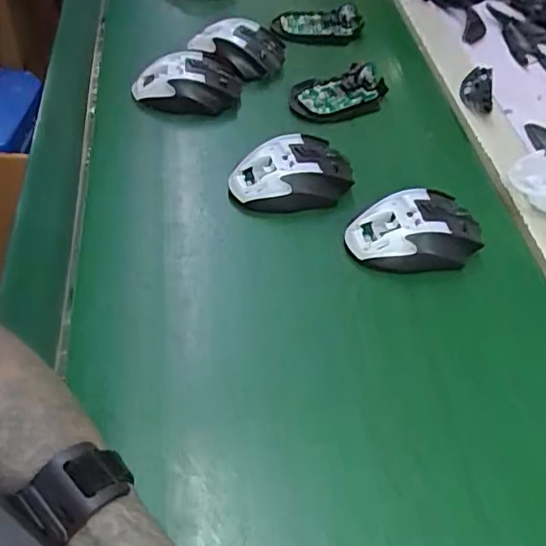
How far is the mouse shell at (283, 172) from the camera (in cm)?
52.7
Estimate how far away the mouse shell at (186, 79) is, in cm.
61.6
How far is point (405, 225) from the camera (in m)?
0.470
